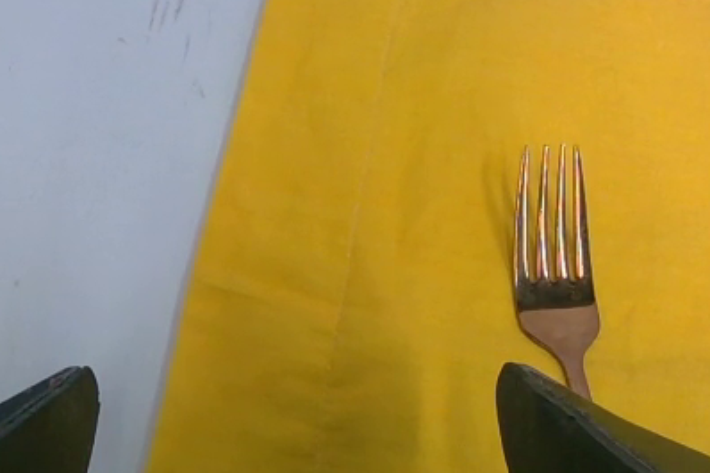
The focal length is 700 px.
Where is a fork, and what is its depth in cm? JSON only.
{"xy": [555, 302], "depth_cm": 19.9}
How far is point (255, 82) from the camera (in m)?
0.231
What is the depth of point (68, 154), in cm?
22.0
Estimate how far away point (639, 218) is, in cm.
21.2
